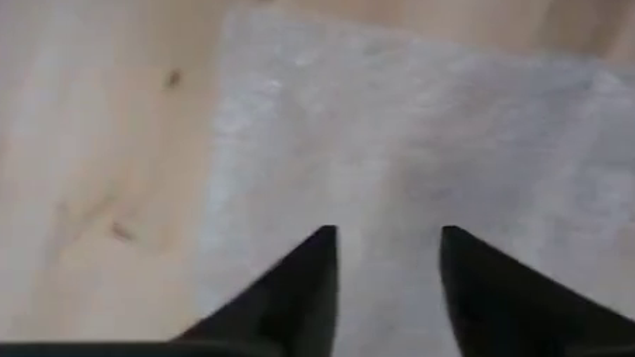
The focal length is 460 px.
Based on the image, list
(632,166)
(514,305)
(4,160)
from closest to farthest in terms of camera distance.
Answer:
(514,305) < (632,166) < (4,160)

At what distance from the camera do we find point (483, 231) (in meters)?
0.22

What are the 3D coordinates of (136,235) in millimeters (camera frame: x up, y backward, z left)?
(-31, -261, 99)

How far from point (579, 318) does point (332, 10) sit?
0.684 feet

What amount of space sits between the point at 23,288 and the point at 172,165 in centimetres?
11.5

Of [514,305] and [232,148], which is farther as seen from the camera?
[232,148]

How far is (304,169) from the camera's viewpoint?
0.24 metres

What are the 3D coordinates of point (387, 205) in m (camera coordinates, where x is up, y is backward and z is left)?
(-0.014, -0.231, -0.036)

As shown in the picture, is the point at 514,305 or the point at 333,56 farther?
the point at 333,56

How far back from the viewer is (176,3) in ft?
0.84

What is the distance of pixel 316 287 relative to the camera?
2.93 inches

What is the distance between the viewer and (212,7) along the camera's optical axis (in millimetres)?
251

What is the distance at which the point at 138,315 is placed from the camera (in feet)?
0.86

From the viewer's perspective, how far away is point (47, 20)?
27.1 centimetres

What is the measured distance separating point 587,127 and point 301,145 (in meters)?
0.14

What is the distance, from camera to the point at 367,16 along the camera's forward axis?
233 millimetres

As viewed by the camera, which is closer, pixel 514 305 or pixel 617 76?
pixel 514 305

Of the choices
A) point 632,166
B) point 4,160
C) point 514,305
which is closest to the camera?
point 514,305

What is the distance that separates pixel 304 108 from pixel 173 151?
3.01 inches

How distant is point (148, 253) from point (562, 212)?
219mm

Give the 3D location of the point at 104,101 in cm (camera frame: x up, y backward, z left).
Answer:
(4.3, -26.4, 11.9)

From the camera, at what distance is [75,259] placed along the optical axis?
0.27 m

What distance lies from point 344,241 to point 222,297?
0.07m
